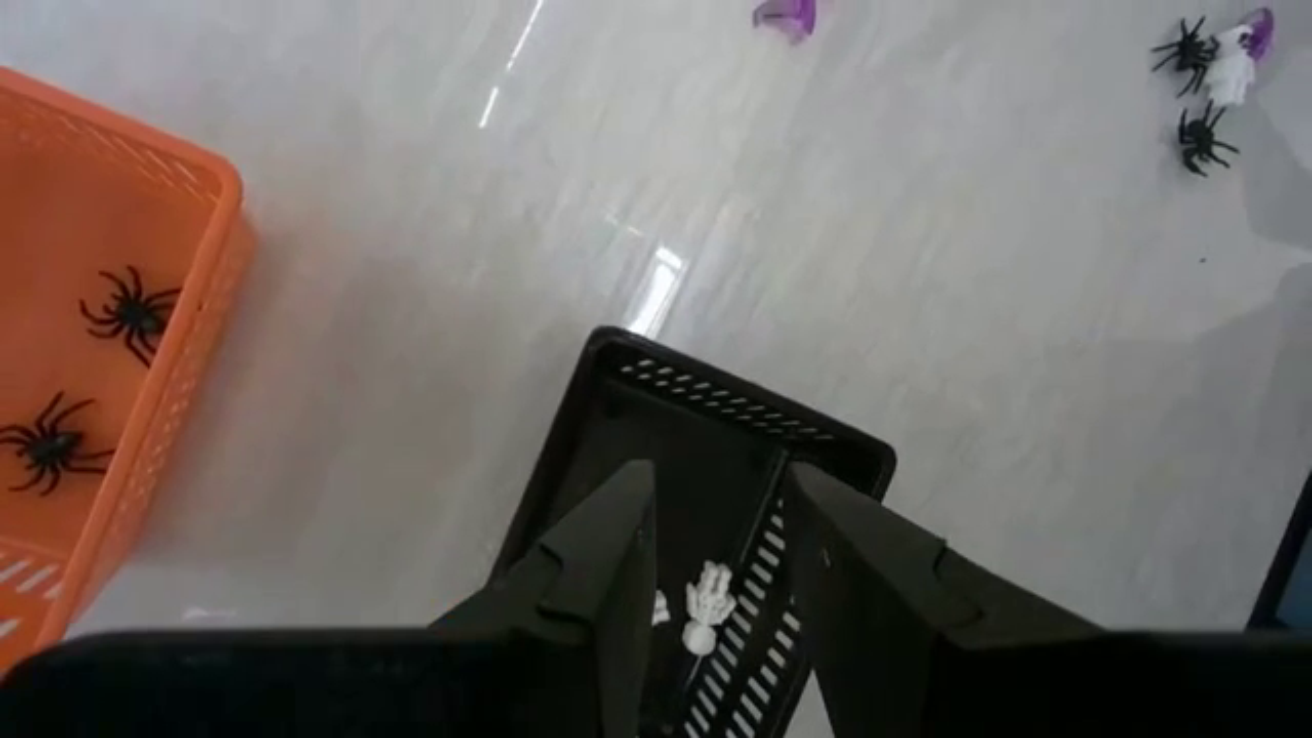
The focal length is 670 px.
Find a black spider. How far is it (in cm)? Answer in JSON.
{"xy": [48, 443], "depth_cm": 20.7}
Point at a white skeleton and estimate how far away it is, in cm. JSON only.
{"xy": [712, 603], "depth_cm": 25.6}
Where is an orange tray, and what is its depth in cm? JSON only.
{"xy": [119, 197], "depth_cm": 20.7}
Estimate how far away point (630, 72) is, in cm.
24.4
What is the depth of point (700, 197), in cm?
25.4
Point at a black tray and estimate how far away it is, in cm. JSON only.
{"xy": [652, 406], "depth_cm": 25.3}
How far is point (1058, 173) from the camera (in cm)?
28.9
